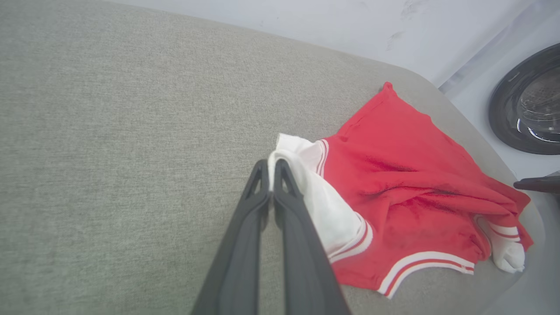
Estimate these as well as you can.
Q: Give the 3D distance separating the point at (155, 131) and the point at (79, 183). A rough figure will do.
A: 0.07 m.
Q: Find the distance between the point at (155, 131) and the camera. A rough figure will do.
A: 0.18 m.
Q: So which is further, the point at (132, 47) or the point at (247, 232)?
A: The point at (132, 47).
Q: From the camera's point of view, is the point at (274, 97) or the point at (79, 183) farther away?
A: The point at (274, 97).
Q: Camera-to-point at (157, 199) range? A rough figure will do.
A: 0.16 m.
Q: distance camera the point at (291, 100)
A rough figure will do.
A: 0.27 m.
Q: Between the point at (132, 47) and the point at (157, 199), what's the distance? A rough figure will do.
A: 0.19 m.
